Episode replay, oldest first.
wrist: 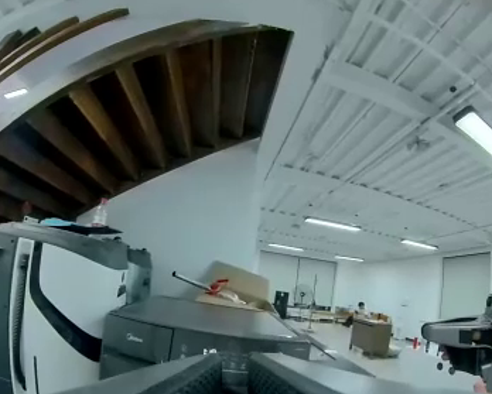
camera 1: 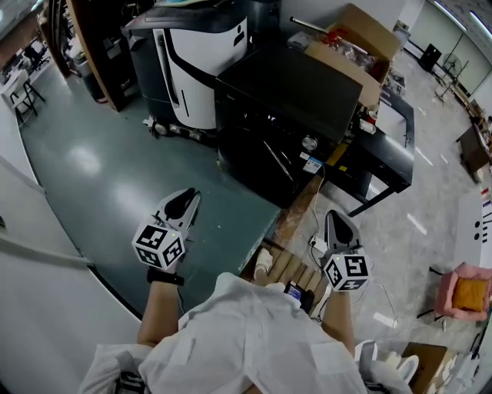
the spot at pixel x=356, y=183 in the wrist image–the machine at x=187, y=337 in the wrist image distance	315 centimetres.
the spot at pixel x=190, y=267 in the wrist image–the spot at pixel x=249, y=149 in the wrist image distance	134 centimetres.
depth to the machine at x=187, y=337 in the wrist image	44 centimetres.
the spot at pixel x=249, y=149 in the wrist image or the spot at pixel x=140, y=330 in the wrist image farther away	The spot at pixel x=249, y=149 in the wrist image.
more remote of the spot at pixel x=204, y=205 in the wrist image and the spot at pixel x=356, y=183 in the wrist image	The spot at pixel x=356, y=183 in the wrist image.
